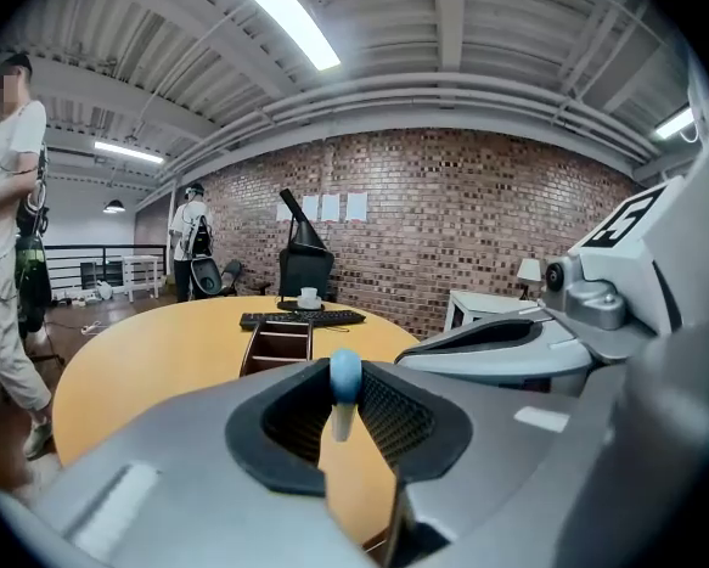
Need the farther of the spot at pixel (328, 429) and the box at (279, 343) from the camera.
The box at (279, 343)

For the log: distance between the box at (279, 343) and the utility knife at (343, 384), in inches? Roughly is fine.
About 10 inches

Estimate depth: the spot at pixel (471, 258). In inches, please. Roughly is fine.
About 61 inches

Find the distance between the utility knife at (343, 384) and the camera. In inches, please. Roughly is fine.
About 4 inches

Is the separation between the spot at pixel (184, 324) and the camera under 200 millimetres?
No

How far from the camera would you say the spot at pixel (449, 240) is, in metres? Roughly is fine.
About 1.58 metres

